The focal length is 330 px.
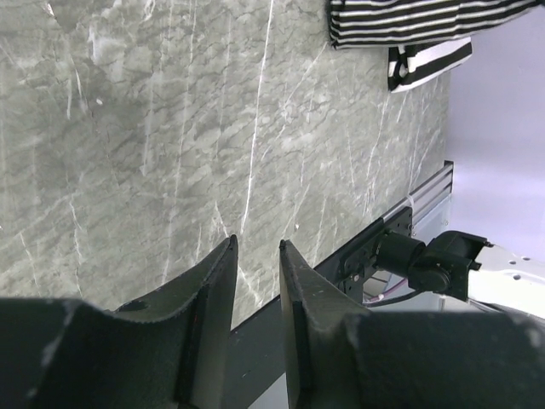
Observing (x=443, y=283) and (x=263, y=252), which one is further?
(x=443, y=283)

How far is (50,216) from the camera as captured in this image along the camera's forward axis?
0.22 meters

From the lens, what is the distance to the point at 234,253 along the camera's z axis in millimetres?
138

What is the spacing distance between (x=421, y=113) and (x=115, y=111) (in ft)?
1.58

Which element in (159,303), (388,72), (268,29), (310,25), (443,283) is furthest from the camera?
(388,72)

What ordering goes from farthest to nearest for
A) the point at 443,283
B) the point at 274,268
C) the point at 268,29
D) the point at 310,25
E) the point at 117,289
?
the point at 443,283, the point at 274,268, the point at 310,25, the point at 268,29, the point at 117,289

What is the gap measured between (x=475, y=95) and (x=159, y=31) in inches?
23.14

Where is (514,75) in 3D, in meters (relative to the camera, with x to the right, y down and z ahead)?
(0.407, -0.219, 0.551)

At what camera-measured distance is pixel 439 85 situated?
1.870 ft

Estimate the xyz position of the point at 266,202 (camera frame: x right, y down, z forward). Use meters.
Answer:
(-0.005, -0.005, 0.353)

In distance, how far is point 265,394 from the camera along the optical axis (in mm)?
427

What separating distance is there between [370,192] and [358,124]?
4.24 inches

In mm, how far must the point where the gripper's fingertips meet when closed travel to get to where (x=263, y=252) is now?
221

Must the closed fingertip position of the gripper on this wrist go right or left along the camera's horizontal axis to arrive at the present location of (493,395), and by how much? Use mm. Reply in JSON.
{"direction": "right", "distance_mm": 25}

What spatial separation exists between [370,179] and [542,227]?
0.39 meters

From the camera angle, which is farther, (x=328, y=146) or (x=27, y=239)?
(x=328, y=146)

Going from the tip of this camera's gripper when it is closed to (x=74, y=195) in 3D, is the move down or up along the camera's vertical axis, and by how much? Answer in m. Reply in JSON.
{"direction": "up", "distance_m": 0.025}

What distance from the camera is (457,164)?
2.238ft

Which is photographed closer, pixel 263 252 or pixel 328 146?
pixel 263 252

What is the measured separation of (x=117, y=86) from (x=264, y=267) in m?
0.23

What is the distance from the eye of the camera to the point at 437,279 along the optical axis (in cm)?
42.5

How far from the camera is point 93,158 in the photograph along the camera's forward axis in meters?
0.23

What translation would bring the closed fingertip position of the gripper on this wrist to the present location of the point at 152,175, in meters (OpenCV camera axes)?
(-0.087, -0.043, 0.113)

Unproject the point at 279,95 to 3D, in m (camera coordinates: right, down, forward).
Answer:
(0.008, -0.111, 0.331)

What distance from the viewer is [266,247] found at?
369 millimetres

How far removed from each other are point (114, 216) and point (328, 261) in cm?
29.2

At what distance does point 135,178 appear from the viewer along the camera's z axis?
0.832ft
